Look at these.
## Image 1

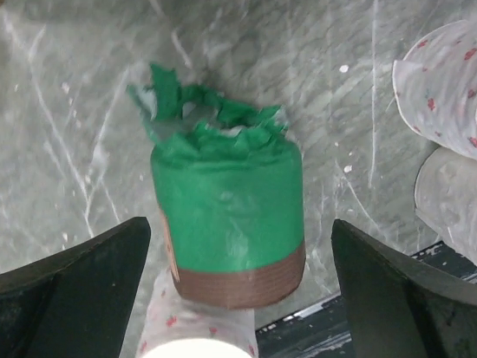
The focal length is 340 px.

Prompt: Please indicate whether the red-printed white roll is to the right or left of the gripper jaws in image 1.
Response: right

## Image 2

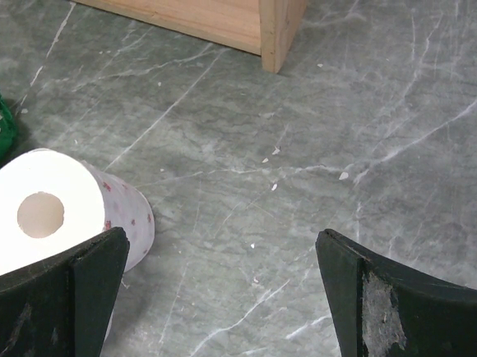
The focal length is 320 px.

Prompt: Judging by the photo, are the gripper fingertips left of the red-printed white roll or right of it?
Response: right

